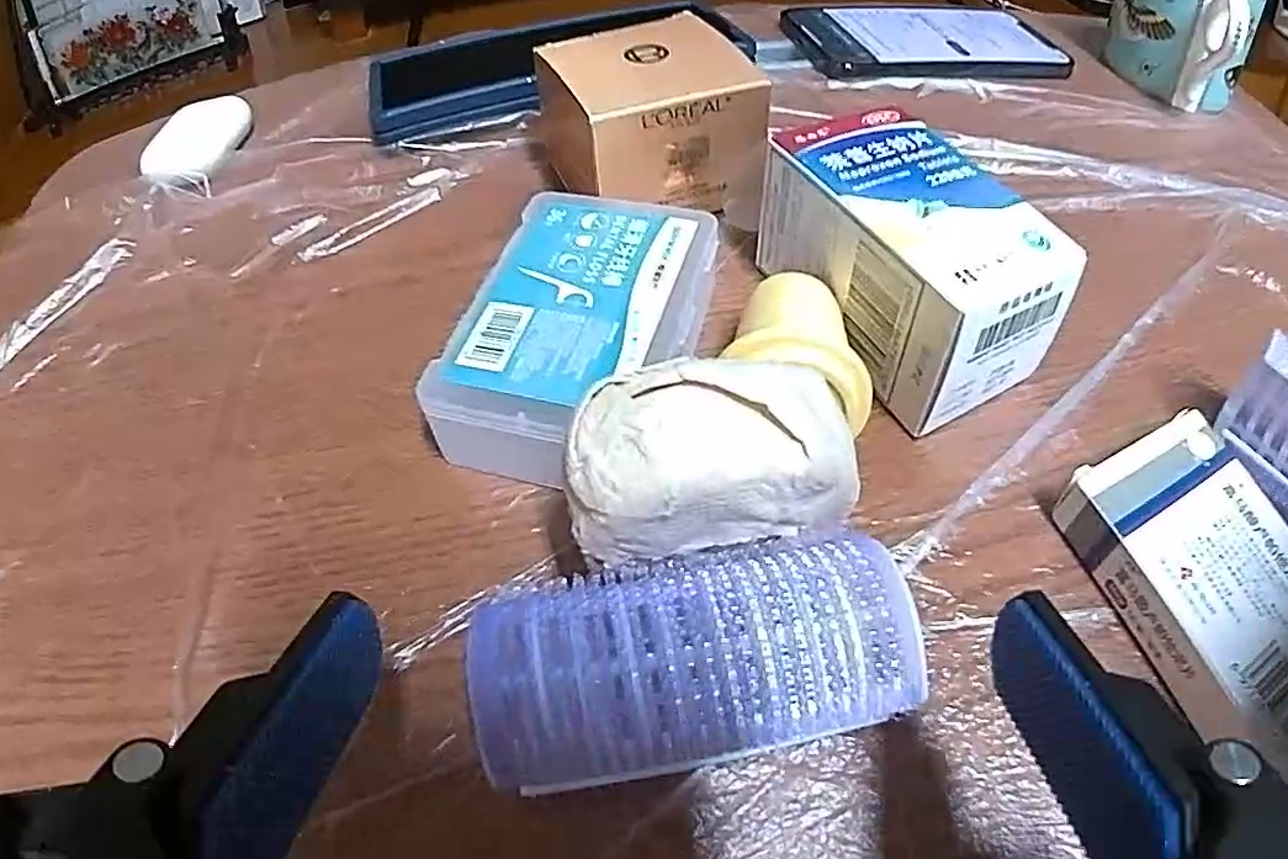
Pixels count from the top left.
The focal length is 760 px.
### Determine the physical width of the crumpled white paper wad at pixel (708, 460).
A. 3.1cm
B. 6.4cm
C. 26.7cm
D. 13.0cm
A

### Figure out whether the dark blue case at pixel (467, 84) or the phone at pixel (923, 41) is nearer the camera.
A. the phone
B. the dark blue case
B

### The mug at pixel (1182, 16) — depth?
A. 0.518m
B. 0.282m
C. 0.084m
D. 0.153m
B

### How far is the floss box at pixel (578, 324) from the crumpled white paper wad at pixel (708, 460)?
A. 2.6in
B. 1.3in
A

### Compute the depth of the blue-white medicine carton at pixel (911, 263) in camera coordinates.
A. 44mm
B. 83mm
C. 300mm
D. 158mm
D

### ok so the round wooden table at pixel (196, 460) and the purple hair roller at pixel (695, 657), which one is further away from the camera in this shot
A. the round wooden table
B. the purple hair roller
A

